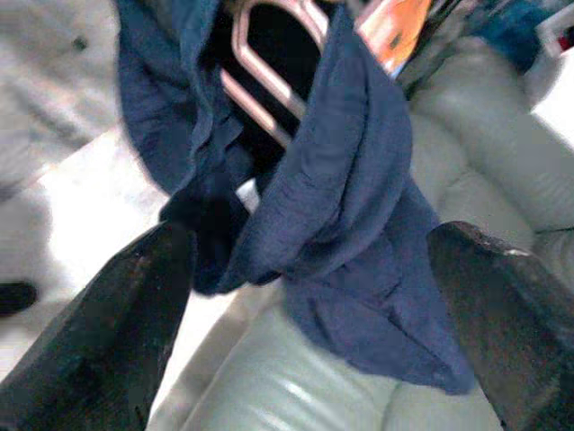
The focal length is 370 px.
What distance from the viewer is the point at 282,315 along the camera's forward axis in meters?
0.51

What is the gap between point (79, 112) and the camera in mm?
1002

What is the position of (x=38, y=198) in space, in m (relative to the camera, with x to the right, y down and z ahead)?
(-0.584, -0.040, 0.841)

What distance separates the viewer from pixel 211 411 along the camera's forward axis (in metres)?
0.45

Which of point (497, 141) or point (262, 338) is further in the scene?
point (497, 141)

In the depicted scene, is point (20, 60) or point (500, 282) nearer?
point (500, 282)

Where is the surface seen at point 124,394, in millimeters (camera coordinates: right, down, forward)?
(-29, 32, 64)

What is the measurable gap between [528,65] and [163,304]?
1.30 meters

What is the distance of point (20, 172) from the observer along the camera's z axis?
2.803 feet

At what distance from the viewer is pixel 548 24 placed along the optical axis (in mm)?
1011

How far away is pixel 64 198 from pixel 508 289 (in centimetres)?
98.7

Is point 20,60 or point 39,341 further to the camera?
point 20,60

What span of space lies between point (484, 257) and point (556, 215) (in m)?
1.04

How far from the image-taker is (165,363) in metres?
0.09

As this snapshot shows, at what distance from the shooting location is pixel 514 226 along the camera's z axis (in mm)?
897

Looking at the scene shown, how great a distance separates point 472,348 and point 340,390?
441mm

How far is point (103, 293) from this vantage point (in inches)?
2.57
